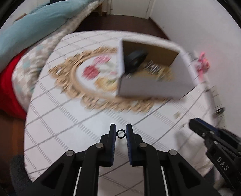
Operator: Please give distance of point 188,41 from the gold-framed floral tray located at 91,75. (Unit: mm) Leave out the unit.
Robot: 1110
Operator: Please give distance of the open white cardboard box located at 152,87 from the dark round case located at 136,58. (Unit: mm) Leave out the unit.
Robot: 76
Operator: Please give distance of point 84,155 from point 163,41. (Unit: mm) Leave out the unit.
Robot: 474
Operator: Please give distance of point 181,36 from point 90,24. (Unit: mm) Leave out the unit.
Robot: 1333
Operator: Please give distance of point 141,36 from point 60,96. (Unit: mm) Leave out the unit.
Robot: 367
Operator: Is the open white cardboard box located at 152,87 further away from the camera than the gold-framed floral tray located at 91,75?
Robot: No.
